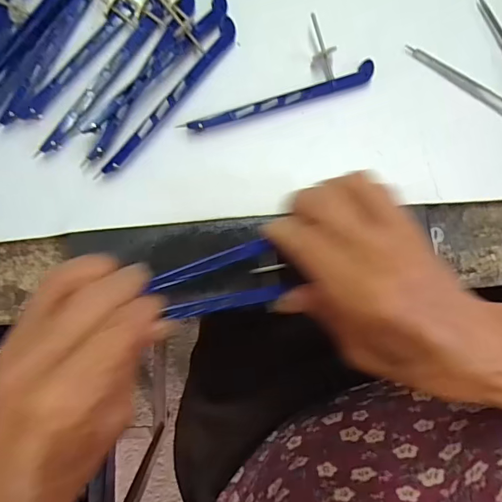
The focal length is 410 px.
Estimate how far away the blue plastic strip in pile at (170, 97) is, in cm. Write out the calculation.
Edges: (233, 22), (111, 174)
Real span ≈ 11.7 cm
Apparent span = √((233 - 111)² + (174 - 22)²) = 195 px
Depth = focal length · real span / apparent span = 410 · 11.7 / 195 = 24.6 cm
